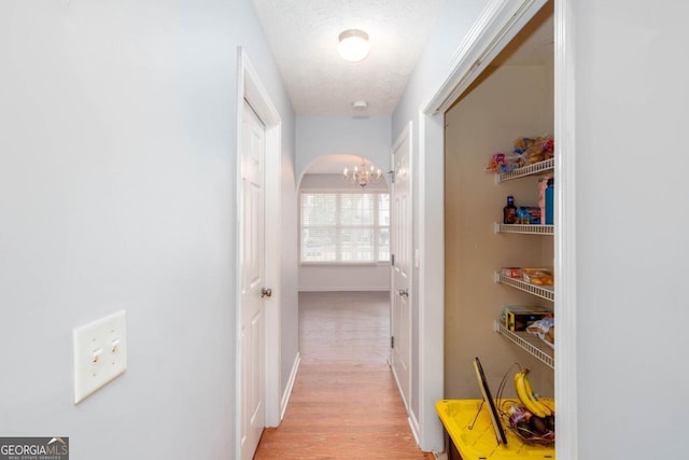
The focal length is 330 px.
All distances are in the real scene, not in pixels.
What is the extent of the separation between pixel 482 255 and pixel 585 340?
65.6 inches

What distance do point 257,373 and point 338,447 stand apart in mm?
682

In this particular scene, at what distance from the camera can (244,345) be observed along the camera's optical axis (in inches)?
71.4

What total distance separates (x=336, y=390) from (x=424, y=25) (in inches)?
107

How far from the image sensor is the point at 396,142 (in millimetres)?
2943

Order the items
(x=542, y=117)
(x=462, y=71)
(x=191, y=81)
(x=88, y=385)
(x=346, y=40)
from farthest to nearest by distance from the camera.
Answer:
(x=542, y=117) → (x=346, y=40) → (x=462, y=71) → (x=191, y=81) → (x=88, y=385)

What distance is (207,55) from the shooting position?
43.5 inches

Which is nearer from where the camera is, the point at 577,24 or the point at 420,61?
the point at 577,24

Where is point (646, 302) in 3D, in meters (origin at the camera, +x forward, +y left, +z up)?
(0.57, -0.51, -0.12)

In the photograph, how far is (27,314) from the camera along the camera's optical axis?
0.48 meters

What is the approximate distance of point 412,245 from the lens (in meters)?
2.35

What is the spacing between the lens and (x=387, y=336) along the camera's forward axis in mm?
4297

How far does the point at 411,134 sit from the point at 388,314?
12.1 feet

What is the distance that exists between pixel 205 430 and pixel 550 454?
5.05ft

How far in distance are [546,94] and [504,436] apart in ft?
7.02

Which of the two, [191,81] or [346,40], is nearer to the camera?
[191,81]

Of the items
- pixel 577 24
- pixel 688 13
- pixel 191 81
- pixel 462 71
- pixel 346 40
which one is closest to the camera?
pixel 688 13

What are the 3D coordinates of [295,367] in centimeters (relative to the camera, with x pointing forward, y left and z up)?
(317, 47, -132)

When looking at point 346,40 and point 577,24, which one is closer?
point 577,24

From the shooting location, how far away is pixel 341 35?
6.29 ft

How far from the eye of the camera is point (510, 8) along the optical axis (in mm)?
1012

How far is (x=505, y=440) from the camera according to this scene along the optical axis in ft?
5.24

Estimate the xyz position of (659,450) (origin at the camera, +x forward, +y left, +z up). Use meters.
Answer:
(0.54, -0.51, -0.36)
